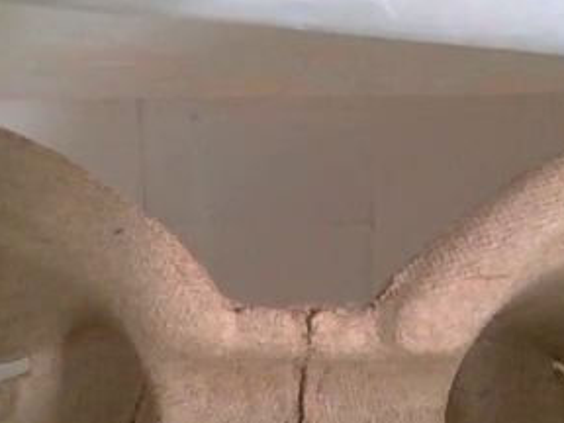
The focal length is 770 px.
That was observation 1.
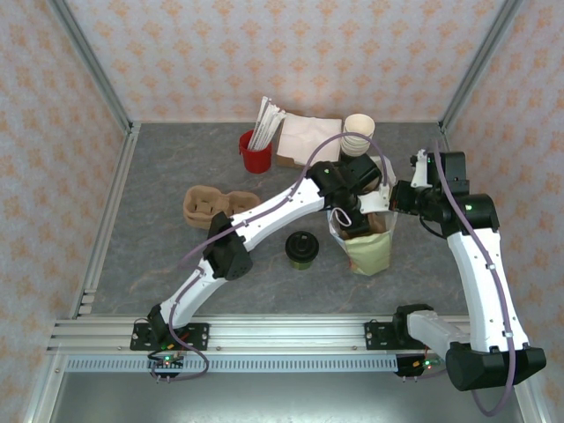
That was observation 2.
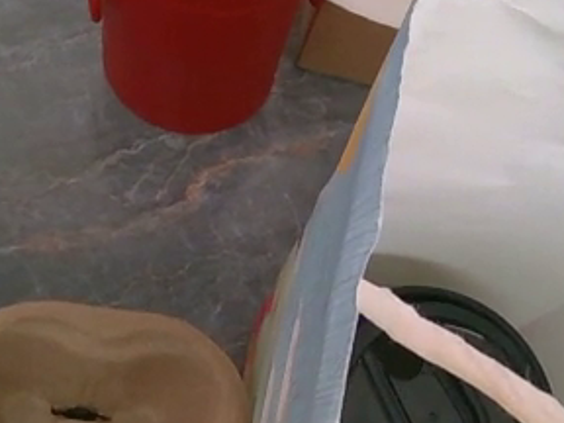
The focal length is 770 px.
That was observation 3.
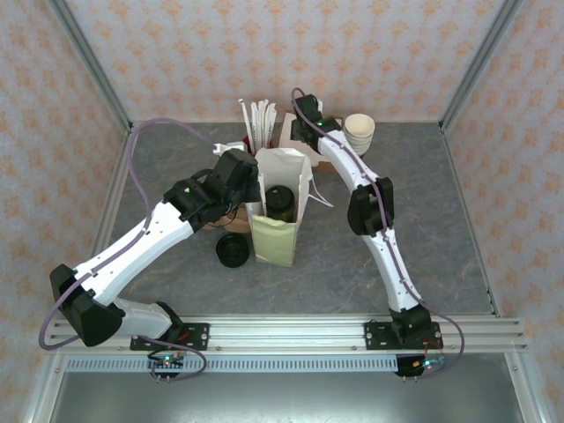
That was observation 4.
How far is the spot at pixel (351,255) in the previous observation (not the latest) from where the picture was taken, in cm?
10.6 centimetres
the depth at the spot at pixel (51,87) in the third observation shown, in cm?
39.6 centimetres
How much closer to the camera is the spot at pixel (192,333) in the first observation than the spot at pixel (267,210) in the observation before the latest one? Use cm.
31.6 centimetres
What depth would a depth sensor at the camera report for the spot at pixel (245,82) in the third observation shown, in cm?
37.5 centimetres
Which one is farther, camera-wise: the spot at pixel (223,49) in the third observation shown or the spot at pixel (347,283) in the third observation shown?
The spot at pixel (223,49) in the third observation shown
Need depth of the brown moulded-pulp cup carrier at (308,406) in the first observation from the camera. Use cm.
7.2 centimetres
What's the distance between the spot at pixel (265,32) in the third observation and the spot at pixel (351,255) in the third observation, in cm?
25.1 centimetres
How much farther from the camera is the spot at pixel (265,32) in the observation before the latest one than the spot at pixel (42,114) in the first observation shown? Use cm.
10.0 centimetres
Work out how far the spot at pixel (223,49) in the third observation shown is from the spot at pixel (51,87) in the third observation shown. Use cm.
10.6 centimetres
